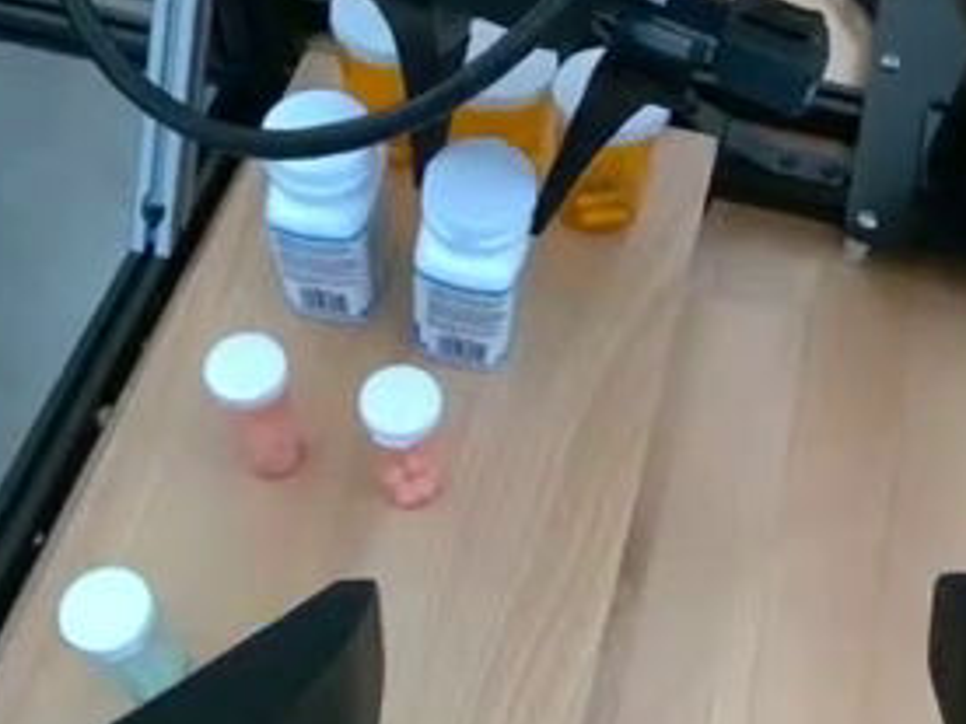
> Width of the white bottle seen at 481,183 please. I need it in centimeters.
4.0 centimeters
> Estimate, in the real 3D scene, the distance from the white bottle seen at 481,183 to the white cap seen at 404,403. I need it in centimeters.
8.2 centimeters
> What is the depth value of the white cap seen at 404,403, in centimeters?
36.6 centimeters
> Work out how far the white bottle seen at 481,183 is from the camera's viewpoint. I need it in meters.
0.386 meters
